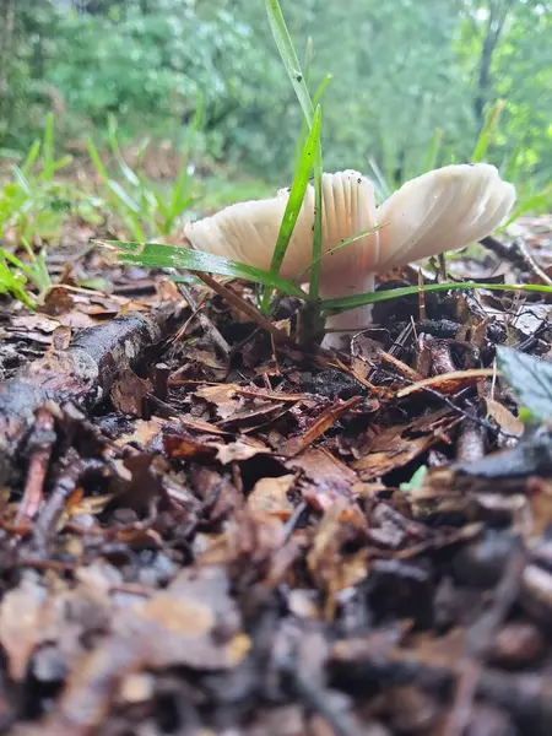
Operator: Is the mushroom stem's width under 0.033 meters?
Robot: yes
Operator: longest dimension the mushroom
(Unit: meters) No need to be exact. Digits only.
Robot: 0.08
